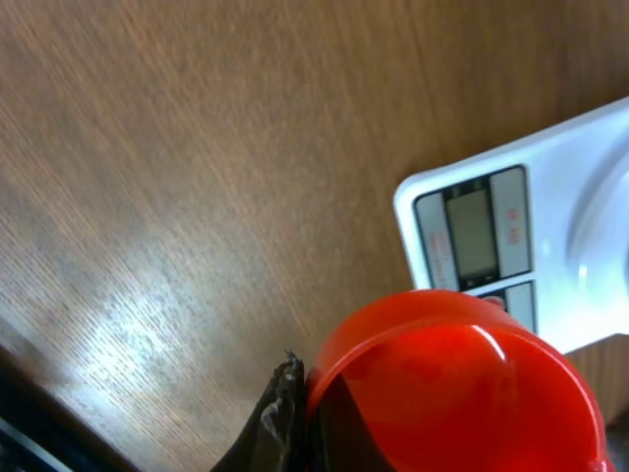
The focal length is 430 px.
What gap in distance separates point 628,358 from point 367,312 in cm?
33.9

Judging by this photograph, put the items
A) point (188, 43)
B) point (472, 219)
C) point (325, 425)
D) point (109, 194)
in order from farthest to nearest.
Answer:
point (472, 219) > point (109, 194) > point (188, 43) > point (325, 425)

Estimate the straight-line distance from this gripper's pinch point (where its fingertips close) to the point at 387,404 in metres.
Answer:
0.026

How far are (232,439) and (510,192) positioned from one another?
23.1 centimetres

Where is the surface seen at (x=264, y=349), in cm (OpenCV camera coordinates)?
(-3.0, 6.7, 25.1)

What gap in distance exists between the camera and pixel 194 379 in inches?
9.92

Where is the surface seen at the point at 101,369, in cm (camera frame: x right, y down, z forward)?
(-11.8, 7.4, 23.6)

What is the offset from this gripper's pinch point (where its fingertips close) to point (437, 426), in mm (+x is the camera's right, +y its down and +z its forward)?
(33, 16, 16)

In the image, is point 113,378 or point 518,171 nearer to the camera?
point 518,171

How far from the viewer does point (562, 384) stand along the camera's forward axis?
0.303ft

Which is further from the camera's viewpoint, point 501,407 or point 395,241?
point 395,241

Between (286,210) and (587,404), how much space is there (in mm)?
150

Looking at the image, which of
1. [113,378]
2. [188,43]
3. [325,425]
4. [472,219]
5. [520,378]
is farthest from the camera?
[113,378]

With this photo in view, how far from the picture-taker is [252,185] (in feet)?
0.662

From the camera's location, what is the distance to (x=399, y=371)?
0.107m

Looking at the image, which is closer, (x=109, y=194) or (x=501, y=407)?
(x=501, y=407)

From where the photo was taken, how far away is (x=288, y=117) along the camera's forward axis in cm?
19.0

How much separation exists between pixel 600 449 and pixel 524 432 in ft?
0.056

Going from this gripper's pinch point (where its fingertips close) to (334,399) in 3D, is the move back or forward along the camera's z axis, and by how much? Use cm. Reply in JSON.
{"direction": "back", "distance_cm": 2.0}

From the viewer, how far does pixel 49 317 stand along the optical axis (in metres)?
0.214

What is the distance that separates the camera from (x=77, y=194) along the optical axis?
0.618ft

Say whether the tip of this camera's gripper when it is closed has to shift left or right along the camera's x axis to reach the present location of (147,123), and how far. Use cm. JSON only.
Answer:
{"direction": "left", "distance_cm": 7.0}

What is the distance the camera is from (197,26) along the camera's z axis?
0.166 m

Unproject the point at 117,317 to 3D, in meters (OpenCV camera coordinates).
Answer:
(-0.103, 0.043, 0.222)

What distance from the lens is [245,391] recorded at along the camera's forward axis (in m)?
0.264

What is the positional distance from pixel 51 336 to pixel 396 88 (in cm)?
21.2

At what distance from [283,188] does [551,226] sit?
139mm
